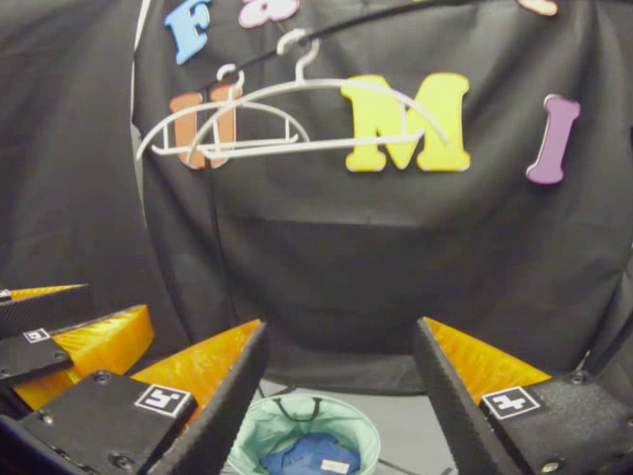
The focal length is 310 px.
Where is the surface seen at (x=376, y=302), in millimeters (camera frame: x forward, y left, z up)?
(935, -190, -240)

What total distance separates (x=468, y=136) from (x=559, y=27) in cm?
55.6

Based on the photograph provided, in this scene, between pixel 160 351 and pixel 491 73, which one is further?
pixel 160 351

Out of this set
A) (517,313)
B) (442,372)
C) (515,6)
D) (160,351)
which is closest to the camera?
(442,372)

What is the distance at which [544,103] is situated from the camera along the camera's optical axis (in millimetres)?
553

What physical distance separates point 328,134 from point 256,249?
1.570 ft

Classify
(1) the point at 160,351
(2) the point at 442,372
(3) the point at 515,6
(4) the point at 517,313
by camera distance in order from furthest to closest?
(1) the point at 160,351
(4) the point at 517,313
(3) the point at 515,6
(2) the point at 442,372

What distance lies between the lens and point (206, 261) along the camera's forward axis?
1.08 metres

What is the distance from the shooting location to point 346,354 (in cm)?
107.3

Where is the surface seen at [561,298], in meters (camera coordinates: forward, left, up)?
(0.757, -0.824, -0.267)

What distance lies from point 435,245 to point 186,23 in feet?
4.05

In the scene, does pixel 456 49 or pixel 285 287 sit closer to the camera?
pixel 456 49

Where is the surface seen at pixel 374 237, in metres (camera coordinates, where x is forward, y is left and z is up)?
(0.853, -0.167, -0.002)

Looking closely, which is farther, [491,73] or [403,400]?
[403,400]

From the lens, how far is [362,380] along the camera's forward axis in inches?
42.98

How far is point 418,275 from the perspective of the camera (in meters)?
0.87

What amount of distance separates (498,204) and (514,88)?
37.3 centimetres

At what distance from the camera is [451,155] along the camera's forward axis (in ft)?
2.29

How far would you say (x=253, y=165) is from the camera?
0.89 metres

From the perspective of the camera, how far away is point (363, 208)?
0.83 m

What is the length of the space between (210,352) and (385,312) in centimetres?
89.8

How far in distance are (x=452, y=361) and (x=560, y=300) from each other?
1.03 metres

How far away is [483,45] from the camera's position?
56.7cm
